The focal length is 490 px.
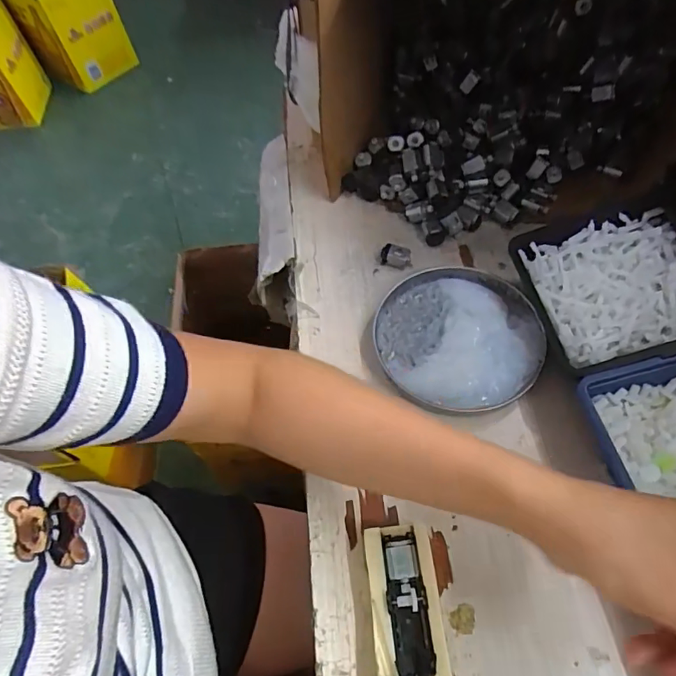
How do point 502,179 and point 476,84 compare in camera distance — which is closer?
point 502,179

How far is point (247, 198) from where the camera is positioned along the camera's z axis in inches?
60.16

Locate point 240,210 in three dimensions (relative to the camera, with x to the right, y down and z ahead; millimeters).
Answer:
(-280, -378, 1525)

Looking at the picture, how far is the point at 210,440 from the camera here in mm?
309

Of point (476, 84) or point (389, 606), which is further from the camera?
point (476, 84)

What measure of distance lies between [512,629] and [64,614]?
0.883ft

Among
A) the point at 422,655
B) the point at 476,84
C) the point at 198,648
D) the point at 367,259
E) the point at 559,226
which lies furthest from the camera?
the point at 476,84

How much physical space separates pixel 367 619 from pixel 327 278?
0.296 m

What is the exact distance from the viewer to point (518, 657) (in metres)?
0.301

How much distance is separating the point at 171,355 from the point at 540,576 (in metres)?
0.289

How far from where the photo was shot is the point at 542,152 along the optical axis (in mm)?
506

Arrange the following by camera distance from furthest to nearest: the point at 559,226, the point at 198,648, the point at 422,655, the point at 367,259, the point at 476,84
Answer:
the point at 476,84 → the point at 367,259 → the point at 559,226 → the point at 198,648 → the point at 422,655

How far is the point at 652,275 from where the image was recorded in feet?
1.246

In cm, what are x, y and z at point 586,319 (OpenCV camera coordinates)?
(20.2, -1.5, 37.5)

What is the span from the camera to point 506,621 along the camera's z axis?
0.318 metres

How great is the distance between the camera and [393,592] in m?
0.302

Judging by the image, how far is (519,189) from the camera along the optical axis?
0.497 m

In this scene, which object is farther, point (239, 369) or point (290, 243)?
point (290, 243)

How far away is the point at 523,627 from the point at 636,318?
0.246 m

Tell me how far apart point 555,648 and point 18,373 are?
13.55 inches

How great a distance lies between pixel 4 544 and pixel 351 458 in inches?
6.26

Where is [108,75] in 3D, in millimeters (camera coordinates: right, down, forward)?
(-838, -970, 1964)

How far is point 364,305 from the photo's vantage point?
17.98 inches
